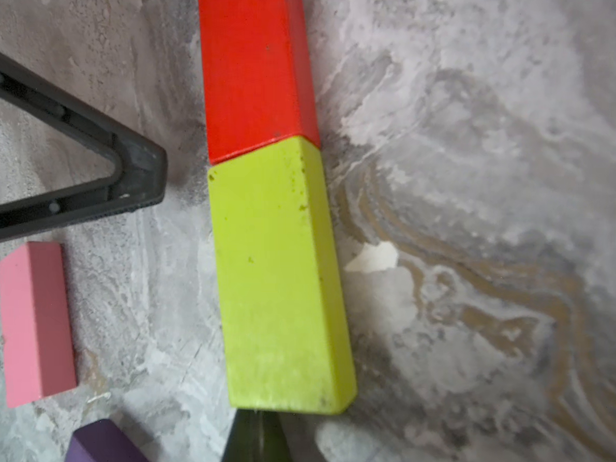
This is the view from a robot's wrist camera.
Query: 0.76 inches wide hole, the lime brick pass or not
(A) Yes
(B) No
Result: B
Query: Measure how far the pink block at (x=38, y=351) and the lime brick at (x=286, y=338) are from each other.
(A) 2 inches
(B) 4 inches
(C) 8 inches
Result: B
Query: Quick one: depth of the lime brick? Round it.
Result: 3 inches
